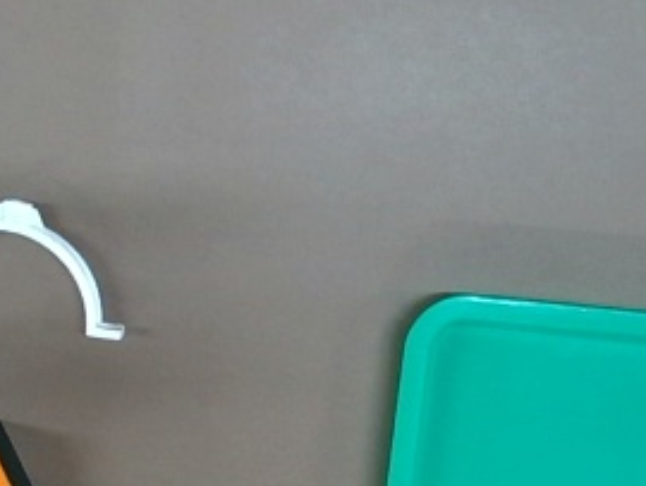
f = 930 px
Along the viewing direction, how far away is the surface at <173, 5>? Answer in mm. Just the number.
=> 546
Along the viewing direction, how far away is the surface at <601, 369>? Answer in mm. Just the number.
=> 586
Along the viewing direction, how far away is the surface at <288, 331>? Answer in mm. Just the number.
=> 574
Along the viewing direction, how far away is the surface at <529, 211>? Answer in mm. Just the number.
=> 572
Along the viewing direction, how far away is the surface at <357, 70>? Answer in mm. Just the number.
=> 557
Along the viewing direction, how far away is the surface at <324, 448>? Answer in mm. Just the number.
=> 585
